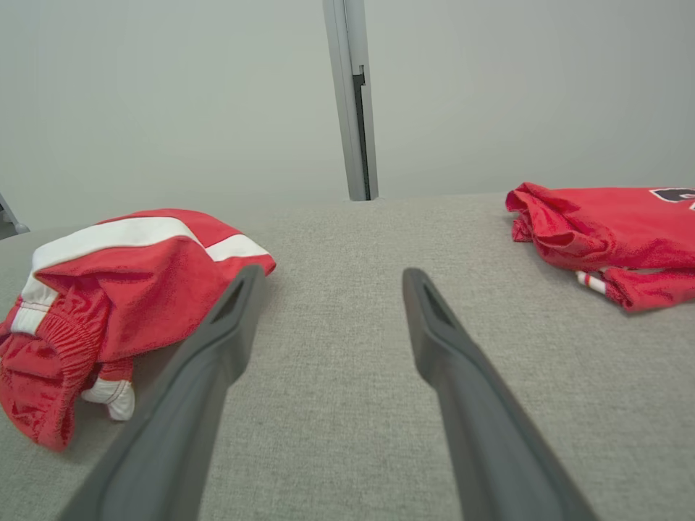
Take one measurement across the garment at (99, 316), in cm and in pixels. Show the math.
Actual size ≈ 19.2 cm
Opposite edges: (6, 412), (200, 213)
Size in the image = sqrt((200 - 6)^2 + (412 - 213)^2) = 278 px
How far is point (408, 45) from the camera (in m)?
0.60
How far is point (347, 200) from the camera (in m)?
0.78
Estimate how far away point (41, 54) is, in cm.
72.6
